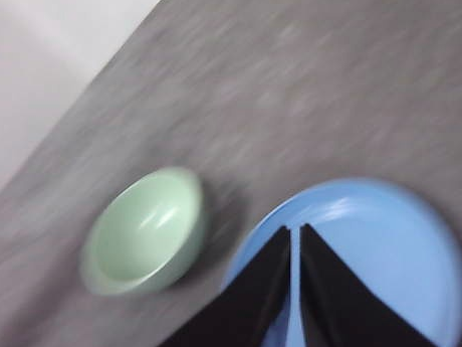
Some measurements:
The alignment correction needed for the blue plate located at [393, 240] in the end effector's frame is 3 inches to the right and 6 inches down.
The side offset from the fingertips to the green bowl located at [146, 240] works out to 7 inches to the left.
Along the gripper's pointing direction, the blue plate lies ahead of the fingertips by 8 inches.
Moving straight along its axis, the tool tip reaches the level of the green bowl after 13 inches.
